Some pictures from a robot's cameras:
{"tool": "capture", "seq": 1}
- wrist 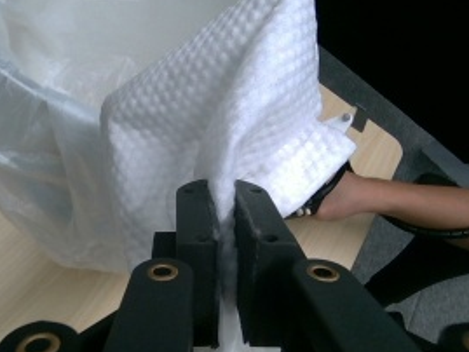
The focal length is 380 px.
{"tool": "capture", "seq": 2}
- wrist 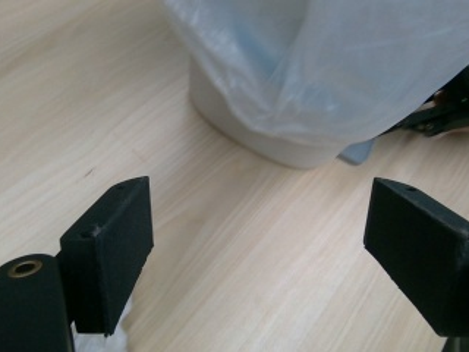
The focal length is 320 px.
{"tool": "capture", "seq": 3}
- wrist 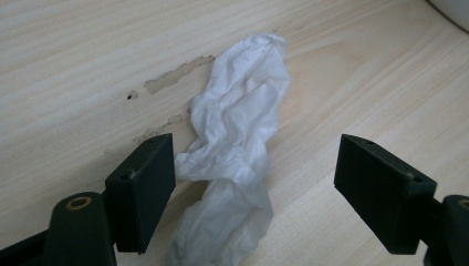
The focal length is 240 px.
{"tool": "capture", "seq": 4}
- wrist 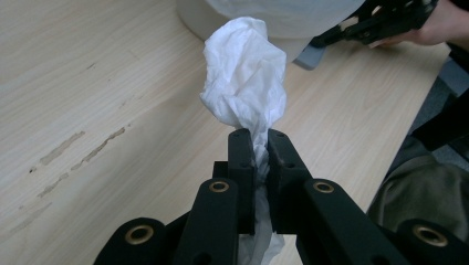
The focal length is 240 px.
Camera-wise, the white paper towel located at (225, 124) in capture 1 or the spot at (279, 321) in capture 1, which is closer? The spot at (279, 321) in capture 1
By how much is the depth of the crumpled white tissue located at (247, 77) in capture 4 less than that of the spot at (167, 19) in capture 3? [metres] 0.035 metres
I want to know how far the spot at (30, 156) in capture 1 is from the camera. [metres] About 0.194 metres
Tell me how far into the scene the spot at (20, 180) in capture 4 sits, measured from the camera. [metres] About 0.213 metres
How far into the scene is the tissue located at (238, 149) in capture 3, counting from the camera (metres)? About 0.106 metres
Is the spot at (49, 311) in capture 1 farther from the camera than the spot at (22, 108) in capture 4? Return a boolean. True
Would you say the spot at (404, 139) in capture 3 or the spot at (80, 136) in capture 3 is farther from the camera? The spot at (404, 139) in capture 3
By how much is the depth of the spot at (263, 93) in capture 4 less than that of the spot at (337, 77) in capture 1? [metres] 1.508 metres
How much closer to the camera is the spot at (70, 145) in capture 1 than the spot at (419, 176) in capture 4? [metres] 0.203 metres
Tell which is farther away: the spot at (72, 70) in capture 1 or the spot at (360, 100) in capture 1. The spot at (360, 100) in capture 1
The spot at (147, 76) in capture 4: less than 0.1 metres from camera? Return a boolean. False
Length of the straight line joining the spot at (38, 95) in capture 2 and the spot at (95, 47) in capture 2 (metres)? About 0.082 metres
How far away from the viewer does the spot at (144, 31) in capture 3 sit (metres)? About 0.142 metres
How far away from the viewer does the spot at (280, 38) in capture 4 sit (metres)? About 0.247 metres
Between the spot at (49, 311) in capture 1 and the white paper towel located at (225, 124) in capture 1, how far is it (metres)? About 0.317 metres
